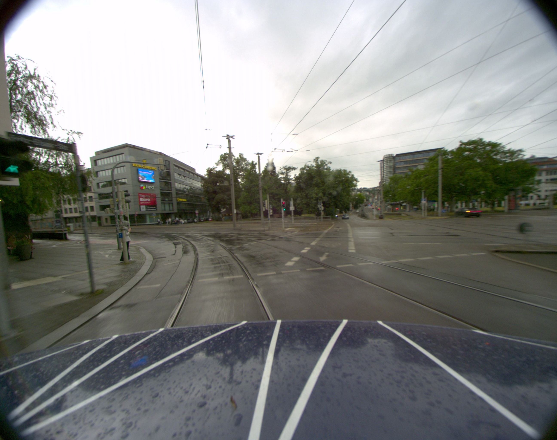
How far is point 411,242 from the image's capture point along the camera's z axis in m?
10.9

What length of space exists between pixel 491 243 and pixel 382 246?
5.16m

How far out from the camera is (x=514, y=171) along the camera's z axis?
33423 mm

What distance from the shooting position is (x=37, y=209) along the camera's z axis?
16888mm

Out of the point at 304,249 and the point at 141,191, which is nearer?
the point at 304,249

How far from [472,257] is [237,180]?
58911 millimetres

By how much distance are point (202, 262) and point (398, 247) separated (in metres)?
8.90

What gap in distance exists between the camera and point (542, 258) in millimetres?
5960

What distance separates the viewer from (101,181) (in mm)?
51877

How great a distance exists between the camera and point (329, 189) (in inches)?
1686

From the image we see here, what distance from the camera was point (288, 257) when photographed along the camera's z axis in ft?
26.1

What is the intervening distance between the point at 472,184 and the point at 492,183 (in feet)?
8.50

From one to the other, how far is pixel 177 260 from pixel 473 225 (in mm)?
25644

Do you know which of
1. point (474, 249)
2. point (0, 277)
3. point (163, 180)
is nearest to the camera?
point (0, 277)

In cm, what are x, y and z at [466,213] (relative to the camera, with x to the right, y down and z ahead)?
(2917, -143, 3057)

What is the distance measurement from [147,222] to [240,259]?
53.7m

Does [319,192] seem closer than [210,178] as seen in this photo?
Yes

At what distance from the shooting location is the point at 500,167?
111 ft

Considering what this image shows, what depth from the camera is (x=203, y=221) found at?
48.6 metres

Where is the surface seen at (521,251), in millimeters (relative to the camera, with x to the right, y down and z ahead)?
(8146, 997, 6578)

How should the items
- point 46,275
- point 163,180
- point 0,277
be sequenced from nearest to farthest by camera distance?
point 0,277 → point 46,275 → point 163,180

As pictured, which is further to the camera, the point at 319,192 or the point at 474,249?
the point at 319,192

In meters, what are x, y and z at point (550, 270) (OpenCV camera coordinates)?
(6.83, 1.22, 4.94)
